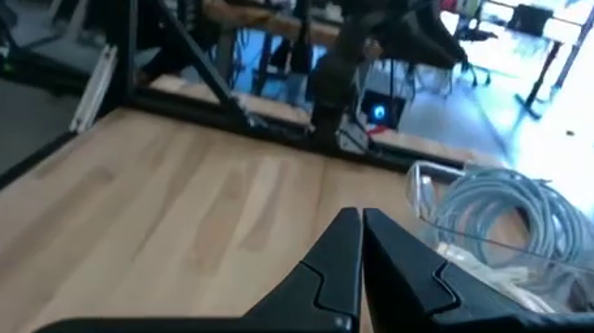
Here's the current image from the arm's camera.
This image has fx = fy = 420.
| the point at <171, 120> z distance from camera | 29.9 inches |
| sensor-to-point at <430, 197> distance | 21.9 inches |
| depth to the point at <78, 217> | 20.0 inches |
